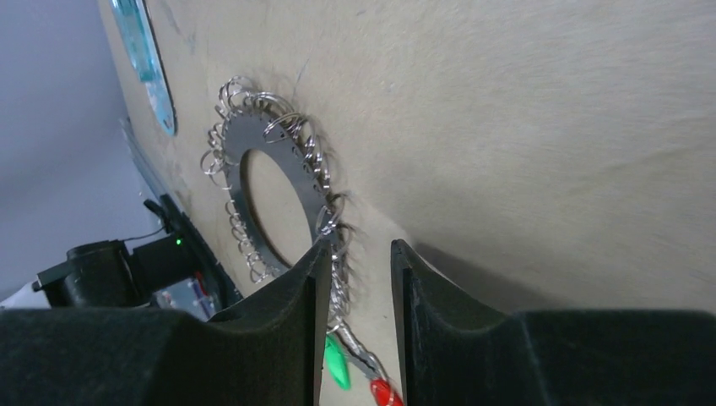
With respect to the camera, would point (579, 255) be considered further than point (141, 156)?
No

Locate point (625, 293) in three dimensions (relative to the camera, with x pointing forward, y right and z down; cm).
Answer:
(9.4, 6.8, 2.2)

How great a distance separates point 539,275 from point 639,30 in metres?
0.068

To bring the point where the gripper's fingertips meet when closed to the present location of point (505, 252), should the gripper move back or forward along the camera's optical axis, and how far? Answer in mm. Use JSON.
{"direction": "back", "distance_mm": 31}

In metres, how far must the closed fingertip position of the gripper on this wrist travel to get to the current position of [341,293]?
0.066

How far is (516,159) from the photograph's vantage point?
0.105 m

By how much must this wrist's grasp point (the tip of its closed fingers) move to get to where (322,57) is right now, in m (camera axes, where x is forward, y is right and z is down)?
(0.007, -0.017, -0.080)

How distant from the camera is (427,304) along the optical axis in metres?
0.081

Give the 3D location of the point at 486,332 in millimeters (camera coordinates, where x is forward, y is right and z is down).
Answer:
(42, 14, 14)

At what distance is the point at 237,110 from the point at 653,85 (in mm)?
208

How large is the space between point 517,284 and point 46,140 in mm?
703

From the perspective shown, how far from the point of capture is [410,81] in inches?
4.92

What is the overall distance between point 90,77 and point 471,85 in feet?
2.100

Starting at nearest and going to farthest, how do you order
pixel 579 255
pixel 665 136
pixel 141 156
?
pixel 665 136 < pixel 579 255 < pixel 141 156

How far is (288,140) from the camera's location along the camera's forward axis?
191mm

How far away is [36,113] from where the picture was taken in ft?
1.728

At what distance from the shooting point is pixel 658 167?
0.263ft

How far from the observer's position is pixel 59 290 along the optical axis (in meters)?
0.387

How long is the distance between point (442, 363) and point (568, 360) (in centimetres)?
2.4

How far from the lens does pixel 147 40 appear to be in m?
0.339

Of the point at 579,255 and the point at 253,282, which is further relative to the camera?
the point at 253,282

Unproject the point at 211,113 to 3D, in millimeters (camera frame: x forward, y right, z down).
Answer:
(283, -119, -74)

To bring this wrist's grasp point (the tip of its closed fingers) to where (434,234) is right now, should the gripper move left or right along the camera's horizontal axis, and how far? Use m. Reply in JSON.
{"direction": "right", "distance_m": 0.028}

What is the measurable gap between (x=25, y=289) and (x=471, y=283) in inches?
18.73

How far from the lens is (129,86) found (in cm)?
48.9

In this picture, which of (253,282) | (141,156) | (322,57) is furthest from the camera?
(141,156)

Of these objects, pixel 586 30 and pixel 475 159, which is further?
pixel 475 159
